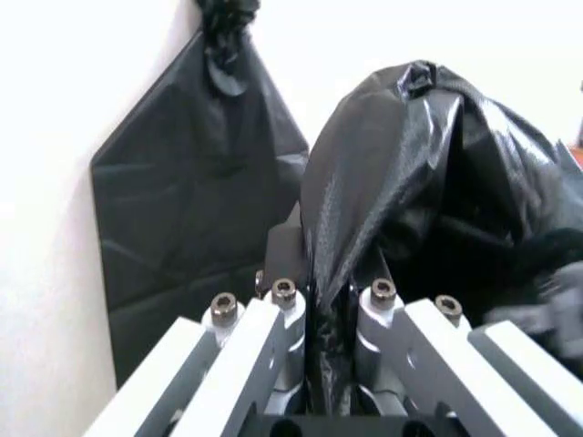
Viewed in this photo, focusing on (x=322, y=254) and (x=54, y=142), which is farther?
(x=54, y=142)

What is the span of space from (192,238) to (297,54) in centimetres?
25.7

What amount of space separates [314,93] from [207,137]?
0.196 metres

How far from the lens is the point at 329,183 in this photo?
0.361 ft

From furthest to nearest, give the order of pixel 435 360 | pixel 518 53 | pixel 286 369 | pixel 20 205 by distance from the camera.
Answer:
pixel 518 53
pixel 20 205
pixel 286 369
pixel 435 360

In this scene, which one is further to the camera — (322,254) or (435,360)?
(322,254)

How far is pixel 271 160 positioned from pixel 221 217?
0.095m

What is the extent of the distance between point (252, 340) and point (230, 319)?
0.018m

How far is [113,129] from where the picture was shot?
0.324 metres

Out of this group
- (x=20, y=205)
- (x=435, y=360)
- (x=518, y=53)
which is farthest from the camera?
(x=518, y=53)

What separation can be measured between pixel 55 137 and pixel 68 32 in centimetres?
7.8

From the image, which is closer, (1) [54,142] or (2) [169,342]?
(2) [169,342]

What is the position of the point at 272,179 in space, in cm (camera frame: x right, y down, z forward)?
(-2.5, -4.5, 43.5)

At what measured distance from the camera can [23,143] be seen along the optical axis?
282 mm

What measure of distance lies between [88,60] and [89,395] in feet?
0.953

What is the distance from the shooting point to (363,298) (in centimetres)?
9.2

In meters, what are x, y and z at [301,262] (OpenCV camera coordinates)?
(0.004, 0.011, 0.106)

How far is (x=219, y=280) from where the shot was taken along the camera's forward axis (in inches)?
16.14

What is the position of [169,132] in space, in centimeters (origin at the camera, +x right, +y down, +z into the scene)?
(-14.0, -7.8, 34.3)

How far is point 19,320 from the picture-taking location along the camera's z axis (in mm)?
304

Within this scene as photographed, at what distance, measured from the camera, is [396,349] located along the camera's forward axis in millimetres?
82

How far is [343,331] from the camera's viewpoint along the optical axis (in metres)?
0.101

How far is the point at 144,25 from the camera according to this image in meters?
0.324
